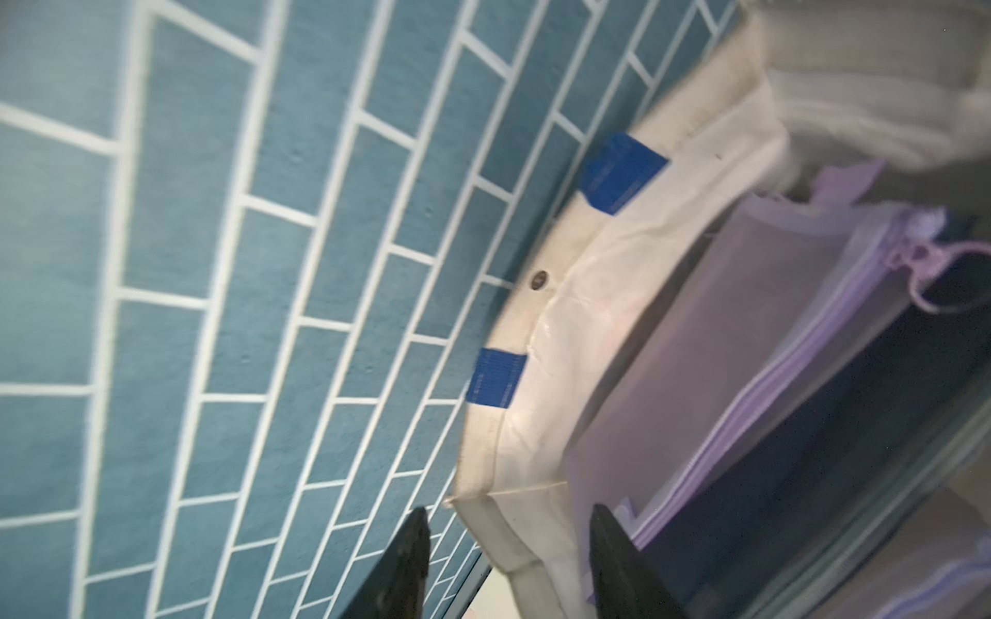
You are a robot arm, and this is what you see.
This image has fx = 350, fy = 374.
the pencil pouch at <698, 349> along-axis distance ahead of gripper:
116 mm.
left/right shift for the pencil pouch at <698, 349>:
Right by 116 mm.
